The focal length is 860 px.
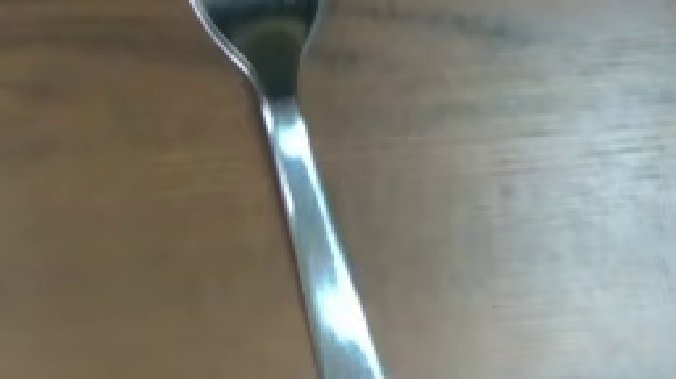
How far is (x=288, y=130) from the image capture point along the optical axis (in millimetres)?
177

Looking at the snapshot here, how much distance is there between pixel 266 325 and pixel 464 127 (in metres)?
0.071

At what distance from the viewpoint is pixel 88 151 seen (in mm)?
180

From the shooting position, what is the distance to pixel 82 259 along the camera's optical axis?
198 mm

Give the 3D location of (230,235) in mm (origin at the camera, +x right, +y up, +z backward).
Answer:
(-24, -10, -195)

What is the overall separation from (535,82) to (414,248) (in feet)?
0.161

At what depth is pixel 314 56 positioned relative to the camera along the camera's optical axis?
0.168 meters

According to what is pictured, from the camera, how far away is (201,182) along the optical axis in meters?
0.186

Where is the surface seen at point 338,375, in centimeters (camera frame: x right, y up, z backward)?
(0.0, -4.6, -22.2)

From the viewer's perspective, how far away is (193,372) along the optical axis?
0.222m

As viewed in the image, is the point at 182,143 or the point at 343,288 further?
the point at 343,288

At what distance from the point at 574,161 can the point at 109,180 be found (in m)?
0.100

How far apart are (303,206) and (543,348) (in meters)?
0.075

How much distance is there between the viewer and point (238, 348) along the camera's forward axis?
21.7 cm

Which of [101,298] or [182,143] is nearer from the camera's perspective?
[182,143]

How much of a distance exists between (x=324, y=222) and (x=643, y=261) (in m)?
0.076

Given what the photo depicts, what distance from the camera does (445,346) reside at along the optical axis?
21.8 centimetres

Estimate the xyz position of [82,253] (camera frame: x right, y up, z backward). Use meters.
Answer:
(-0.059, -0.015, -0.197)

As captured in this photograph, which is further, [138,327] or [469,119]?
[138,327]

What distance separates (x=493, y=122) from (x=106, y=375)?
0.387 feet

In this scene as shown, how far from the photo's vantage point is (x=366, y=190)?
0.188m
